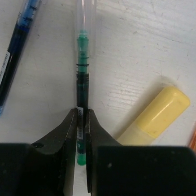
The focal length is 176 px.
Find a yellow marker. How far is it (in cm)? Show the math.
Location: (155, 116)
Endpoints: (143, 110), (164, 130)
Size in the image = √((164 − 143)² + (130 − 110)²) = 29 px
True size ≈ 2.4 cm
Depth = focal length × true size / size in the image = 176 × 2.4 / 29 = 14.6 cm
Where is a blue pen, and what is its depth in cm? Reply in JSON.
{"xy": [14, 60], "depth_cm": 12.8}
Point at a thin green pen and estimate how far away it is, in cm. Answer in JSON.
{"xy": [81, 80], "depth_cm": 13.3}
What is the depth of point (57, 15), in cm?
12.5
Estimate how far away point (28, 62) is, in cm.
13.6
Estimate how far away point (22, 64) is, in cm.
13.6
